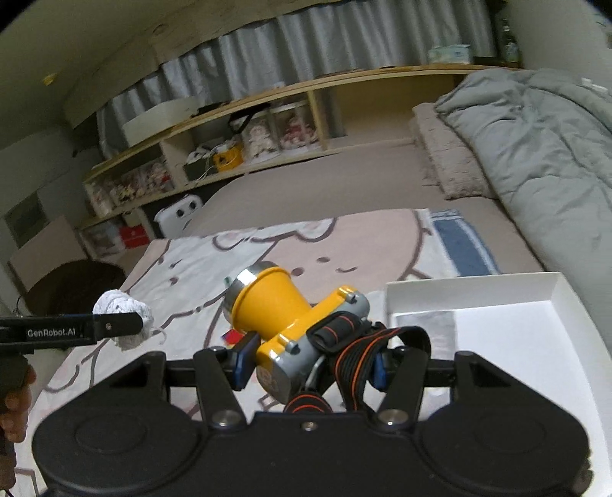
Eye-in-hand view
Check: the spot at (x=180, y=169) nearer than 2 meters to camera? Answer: Yes
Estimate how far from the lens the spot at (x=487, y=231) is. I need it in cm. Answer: 50.3 centimeters
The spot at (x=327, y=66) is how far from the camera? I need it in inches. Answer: 41.8 inches
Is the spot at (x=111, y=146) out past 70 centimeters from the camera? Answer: Yes
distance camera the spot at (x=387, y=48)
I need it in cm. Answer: 95.5 centimeters
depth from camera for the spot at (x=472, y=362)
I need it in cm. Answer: 7.7 centimeters
